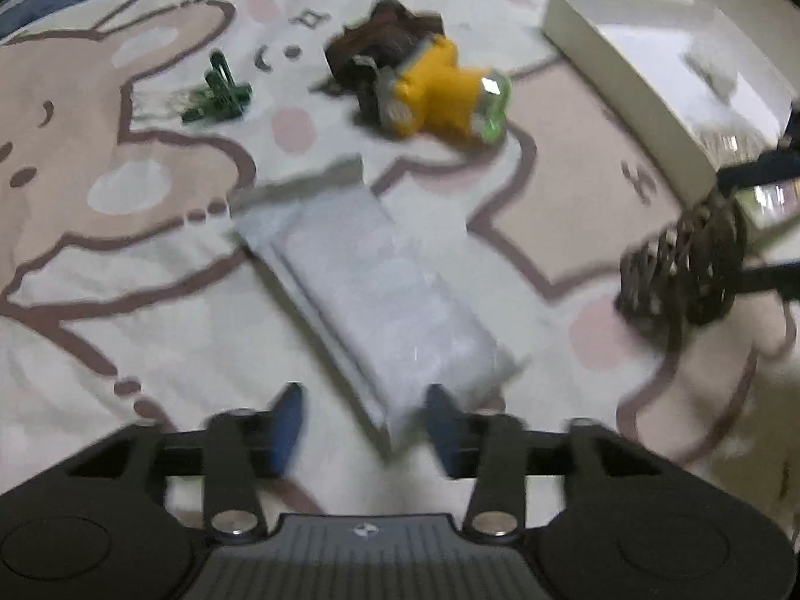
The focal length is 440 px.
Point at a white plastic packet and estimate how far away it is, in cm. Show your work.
Location: (378, 286)
Opposite edges: (315, 335), (420, 252)
Size in pixels = sqrt((420 - 315)^2 + (335 - 252)^2) = 134 px
Physical size: about 6.5 cm
Depth = focal length * physical size / size in pixels = 440 * 6.5 / 134 = 21.3 cm
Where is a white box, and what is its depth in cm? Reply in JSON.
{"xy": [660, 61], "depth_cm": 34.4}
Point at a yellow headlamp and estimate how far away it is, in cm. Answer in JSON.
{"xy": [441, 92], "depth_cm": 25.8}
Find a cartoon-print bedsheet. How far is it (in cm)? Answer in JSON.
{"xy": [70, 214], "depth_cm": 24.2}
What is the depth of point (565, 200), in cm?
25.9
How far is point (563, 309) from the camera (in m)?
0.22
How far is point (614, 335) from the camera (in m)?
0.22
